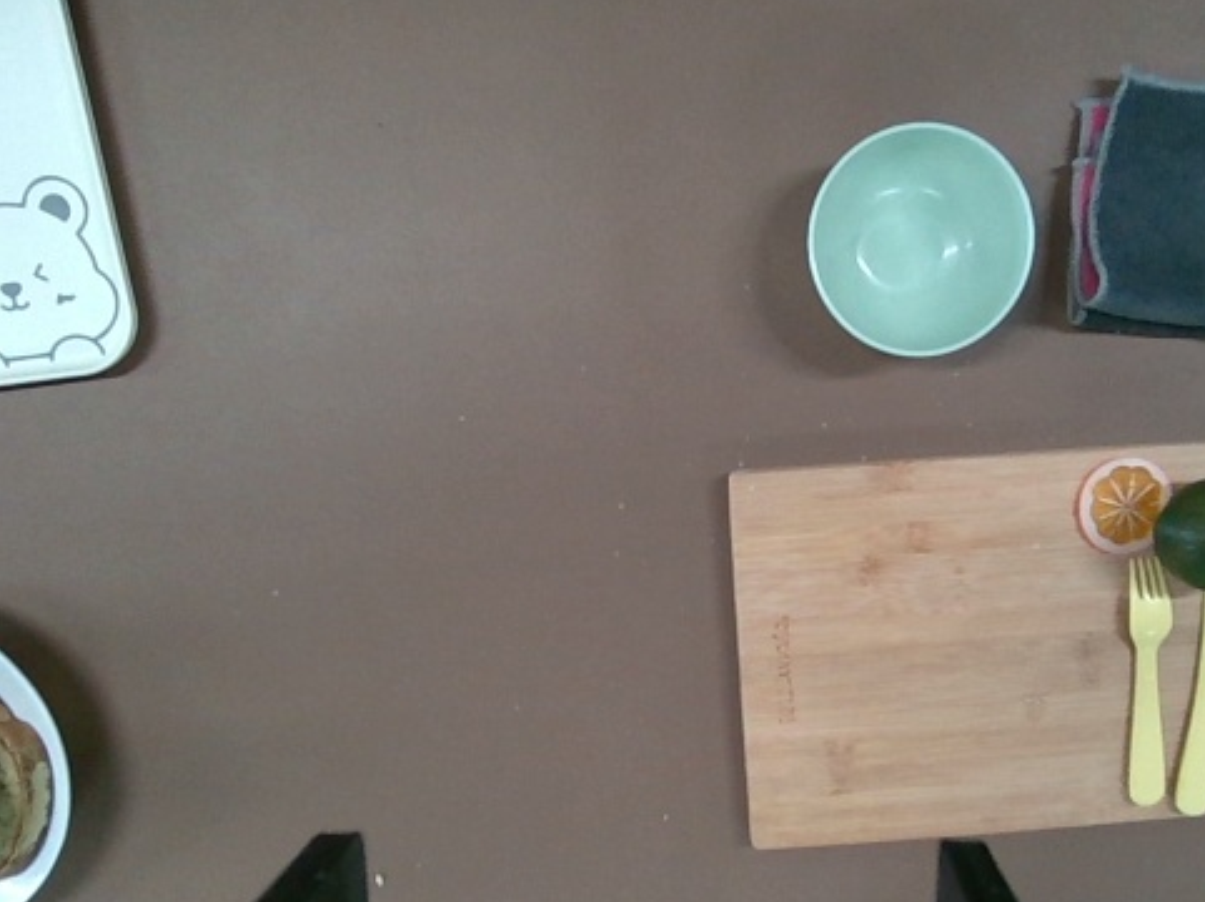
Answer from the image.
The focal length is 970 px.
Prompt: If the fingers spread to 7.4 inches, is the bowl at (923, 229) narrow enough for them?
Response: Yes.

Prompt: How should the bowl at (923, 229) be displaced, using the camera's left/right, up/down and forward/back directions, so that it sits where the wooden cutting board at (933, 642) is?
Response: Right by 0.6 inches, then down by 9.3 inches, then forward by 1.7 inches.

